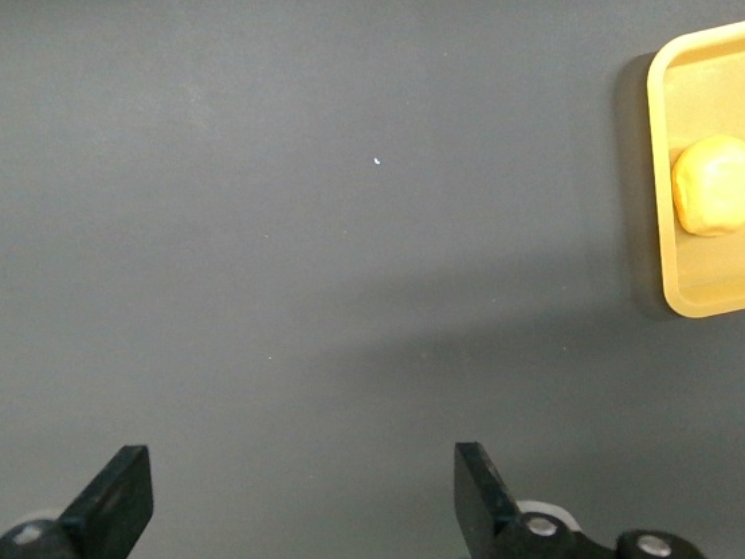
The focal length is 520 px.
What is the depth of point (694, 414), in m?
0.552
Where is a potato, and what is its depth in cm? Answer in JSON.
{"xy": [714, 184], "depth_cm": 46.1}
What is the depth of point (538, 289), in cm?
52.3
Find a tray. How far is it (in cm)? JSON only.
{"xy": [720, 272], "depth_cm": 51.6}
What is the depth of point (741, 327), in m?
0.533
